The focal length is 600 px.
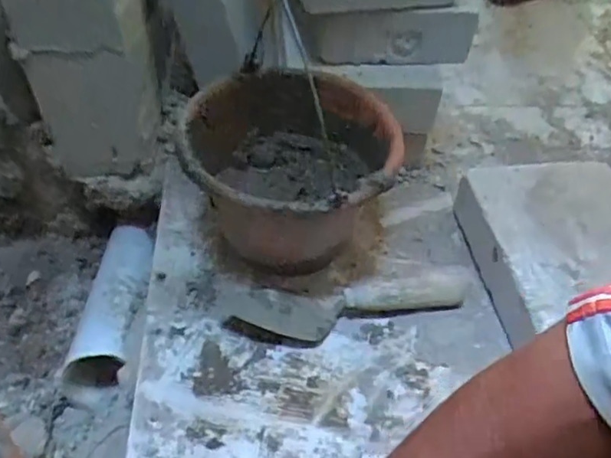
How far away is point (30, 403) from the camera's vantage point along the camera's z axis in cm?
74.7

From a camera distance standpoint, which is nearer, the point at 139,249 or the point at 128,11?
the point at 128,11

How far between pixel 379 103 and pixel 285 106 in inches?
4.94

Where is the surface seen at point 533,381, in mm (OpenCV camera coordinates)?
(123, 82, 319)

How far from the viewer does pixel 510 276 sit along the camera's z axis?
671 mm

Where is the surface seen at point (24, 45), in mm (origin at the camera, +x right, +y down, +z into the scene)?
(-328, -214, 700)

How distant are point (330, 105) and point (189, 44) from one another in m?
0.255

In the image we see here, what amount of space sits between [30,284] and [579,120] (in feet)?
2.981

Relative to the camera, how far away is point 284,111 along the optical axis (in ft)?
2.456

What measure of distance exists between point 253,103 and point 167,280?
0.241 meters

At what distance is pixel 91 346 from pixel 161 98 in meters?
0.367

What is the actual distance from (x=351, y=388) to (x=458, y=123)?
0.517 meters

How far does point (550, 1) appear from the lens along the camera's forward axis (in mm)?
1313

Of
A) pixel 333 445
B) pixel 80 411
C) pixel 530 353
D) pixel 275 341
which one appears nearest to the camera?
pixel 530 353

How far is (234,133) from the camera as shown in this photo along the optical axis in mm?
724

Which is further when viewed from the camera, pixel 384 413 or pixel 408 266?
pixel 408 266

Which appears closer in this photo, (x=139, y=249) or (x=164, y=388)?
(x=164, y=388)

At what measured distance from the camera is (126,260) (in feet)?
2.649

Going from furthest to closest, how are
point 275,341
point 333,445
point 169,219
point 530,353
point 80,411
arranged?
point 169,219, point 80,411, point 275,341, point 333,445, point 530,353

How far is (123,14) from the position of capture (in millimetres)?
688

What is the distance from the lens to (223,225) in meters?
0.740

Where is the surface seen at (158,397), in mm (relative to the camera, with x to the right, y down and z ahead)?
(-148, 171, 603)

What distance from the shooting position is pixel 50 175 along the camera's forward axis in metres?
0.849
